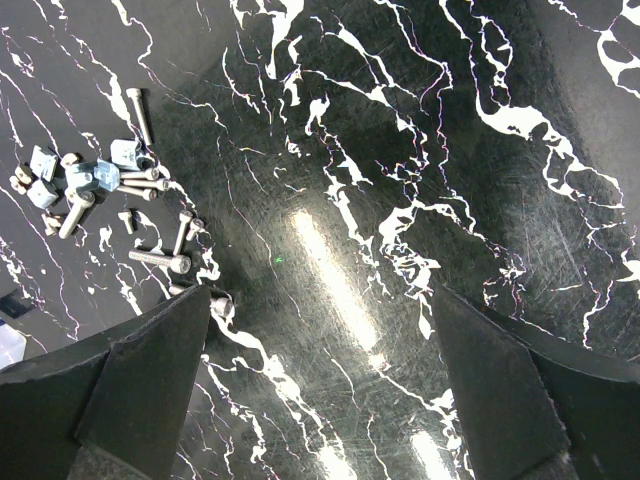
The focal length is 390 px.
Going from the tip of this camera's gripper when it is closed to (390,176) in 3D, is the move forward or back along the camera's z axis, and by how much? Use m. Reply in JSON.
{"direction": "forward", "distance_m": 0.071}

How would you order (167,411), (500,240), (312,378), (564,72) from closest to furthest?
(167,411) → (564,72) → (500,240) → (312,378)

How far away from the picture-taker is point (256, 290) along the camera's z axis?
269 mm

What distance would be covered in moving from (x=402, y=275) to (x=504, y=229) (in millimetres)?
62

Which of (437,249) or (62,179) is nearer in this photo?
(437,249)

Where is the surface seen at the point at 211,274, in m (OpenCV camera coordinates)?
(-0.079, 0.021, 0.276)

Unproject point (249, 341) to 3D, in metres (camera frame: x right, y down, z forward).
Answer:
(-0.054, 0.071, 0.285)

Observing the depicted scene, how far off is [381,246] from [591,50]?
13.8 cm

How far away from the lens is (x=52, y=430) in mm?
64

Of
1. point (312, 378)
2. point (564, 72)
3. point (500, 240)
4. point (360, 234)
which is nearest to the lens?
point (564, 72)

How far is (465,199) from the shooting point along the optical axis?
0.212 m

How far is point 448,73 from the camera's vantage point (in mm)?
196

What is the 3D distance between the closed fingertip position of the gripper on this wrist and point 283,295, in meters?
0.119

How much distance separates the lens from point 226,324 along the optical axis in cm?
28.6

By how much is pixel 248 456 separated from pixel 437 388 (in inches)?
6.90

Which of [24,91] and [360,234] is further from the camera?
[24,91]

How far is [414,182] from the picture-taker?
8.54 inches

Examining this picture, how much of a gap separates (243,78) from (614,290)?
235mm

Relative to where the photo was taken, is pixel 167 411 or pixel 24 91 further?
pixel 24 91

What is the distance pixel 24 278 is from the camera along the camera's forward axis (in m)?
0.334

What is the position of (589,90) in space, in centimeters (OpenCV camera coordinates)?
(12.4, -7.2, 18.1)

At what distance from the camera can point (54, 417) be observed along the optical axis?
65mm

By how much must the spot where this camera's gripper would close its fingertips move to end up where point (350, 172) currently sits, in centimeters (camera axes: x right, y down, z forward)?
(1.7, -6.1, 7.6)

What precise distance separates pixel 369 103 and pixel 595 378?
17.9 centimetres

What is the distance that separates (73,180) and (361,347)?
0.223 m

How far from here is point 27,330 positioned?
0.355m

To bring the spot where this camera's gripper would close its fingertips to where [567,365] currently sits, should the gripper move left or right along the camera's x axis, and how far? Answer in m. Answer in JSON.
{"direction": "right", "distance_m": 0.048}
